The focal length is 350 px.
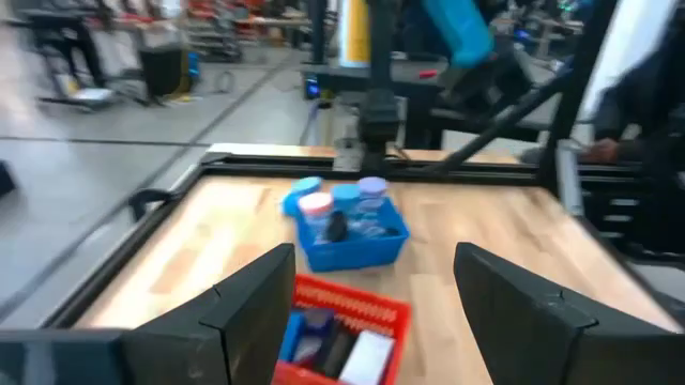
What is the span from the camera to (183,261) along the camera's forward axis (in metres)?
0.502

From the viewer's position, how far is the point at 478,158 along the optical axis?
811 millimetres

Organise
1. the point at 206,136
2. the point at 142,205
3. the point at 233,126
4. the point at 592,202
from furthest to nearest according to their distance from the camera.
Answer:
the point at 233,126 > the point at 206,136 > the point at 592,202 > the point at 142,205

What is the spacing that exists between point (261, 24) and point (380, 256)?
550.9 centimetres

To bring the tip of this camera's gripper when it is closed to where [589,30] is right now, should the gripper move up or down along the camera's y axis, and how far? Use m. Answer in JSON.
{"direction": "up", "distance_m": 0.300}

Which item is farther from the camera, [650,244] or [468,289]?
[650,244]

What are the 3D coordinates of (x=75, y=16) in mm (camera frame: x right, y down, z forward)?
(-2607, -1729, 3307)

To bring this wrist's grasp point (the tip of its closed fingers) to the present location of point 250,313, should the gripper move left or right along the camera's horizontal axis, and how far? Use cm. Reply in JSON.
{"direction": "left", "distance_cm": 2.9}

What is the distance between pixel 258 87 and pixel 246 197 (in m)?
4.364

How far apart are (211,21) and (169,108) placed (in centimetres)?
179.7

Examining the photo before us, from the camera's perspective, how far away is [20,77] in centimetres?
415.8

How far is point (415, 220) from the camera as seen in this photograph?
1.991 feet

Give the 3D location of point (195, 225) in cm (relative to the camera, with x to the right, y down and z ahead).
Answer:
(-25.3, 5.0, 58.1)

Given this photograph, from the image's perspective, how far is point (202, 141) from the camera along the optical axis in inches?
119.27

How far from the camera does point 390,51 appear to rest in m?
0.634

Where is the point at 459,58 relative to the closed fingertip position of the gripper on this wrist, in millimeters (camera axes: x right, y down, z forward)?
(82, -130, 170)

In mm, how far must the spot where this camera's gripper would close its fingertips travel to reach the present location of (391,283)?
381

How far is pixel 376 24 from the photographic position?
616mm

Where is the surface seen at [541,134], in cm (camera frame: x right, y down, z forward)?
(51.5, -16.2, 90.7)

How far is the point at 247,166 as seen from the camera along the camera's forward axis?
0.747m

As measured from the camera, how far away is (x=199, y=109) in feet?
12.470

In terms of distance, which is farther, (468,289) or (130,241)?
(130,241)

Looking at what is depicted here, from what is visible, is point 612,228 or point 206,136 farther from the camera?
point 206,136

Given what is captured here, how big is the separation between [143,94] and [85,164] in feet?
5.296

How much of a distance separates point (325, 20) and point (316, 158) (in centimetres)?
54.5

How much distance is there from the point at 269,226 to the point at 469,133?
0.651 m

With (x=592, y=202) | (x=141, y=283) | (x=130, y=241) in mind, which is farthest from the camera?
(x=592, y=202)
